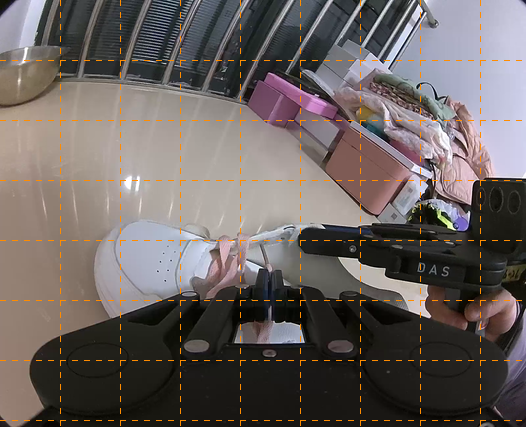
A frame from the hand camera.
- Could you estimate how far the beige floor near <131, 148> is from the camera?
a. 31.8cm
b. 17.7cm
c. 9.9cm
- a
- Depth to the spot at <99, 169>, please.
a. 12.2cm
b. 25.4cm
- b
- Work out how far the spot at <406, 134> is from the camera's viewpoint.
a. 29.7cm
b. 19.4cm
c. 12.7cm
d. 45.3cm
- d
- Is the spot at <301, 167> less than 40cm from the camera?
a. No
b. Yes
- a
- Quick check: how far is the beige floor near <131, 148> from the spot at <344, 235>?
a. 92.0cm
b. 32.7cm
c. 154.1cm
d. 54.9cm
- b
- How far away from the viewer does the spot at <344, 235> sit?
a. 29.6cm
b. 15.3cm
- b
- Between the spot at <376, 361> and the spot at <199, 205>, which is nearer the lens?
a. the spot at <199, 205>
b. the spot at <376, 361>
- b
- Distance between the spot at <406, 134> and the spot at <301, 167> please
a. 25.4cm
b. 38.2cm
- a
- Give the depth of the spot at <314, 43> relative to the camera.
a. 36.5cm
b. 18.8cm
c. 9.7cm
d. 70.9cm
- d
